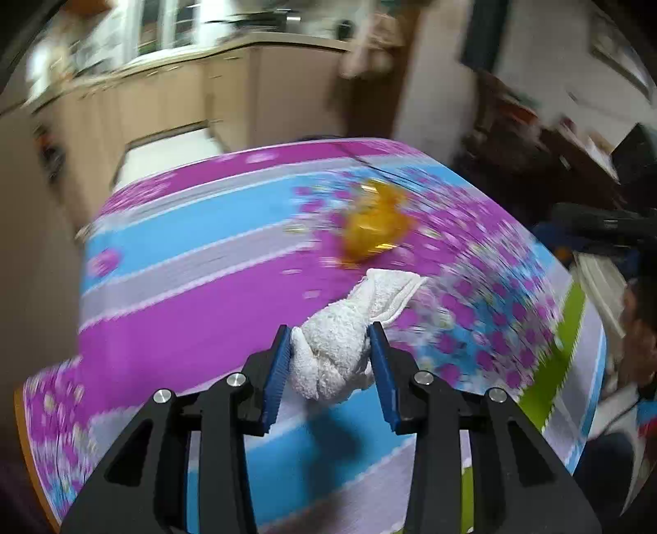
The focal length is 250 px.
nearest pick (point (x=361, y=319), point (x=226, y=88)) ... point (x=361, y=319)
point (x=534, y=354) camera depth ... 6.8 inches
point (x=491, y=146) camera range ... 54.1 inches
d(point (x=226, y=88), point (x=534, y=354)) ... 64.4 inches
